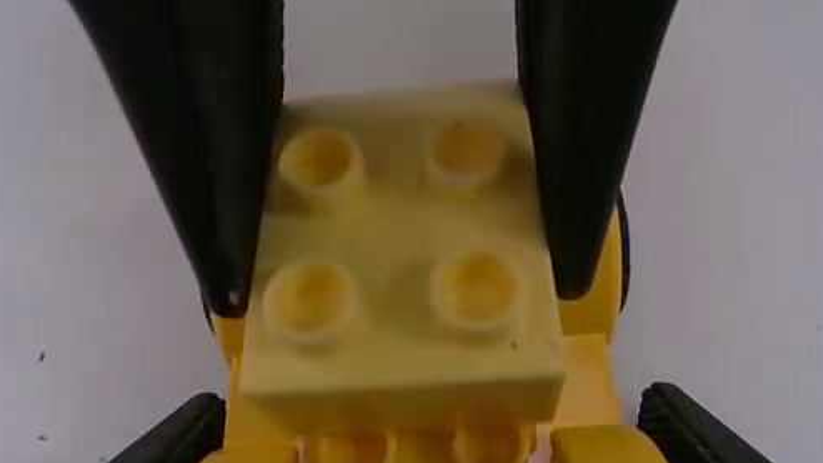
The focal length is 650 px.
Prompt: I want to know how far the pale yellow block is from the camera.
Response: 2.7 inches.

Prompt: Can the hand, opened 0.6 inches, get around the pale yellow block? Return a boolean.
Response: False

